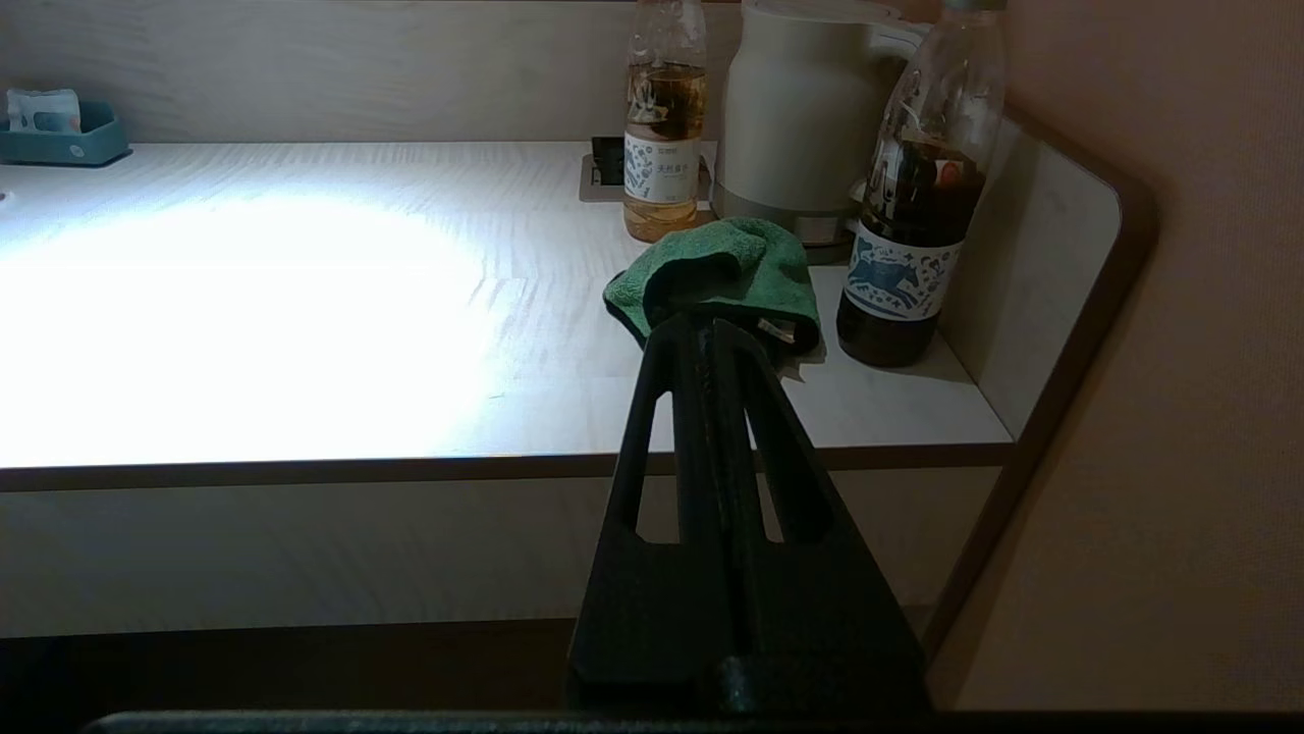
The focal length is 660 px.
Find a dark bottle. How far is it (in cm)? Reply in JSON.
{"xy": [948, 95], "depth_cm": 34.5}
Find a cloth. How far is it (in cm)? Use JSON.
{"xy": [721, 268], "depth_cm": 43.1}
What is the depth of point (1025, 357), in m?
0.379
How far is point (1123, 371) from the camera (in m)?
0.338
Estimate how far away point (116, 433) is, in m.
0.379
